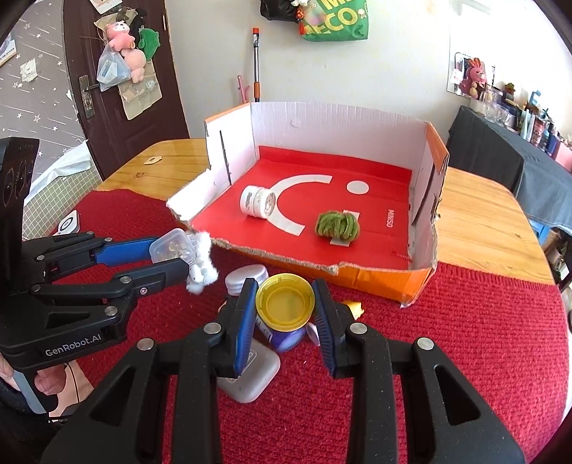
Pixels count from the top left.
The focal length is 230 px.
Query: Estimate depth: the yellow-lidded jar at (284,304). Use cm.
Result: 11.8 cm.
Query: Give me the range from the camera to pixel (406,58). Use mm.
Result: 767 mm.
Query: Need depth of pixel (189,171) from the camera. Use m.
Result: 0.406 m.
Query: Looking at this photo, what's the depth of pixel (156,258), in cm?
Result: 15.4 cm.
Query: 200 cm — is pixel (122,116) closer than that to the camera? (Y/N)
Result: Y.
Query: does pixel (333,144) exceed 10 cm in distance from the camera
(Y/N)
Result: Y.
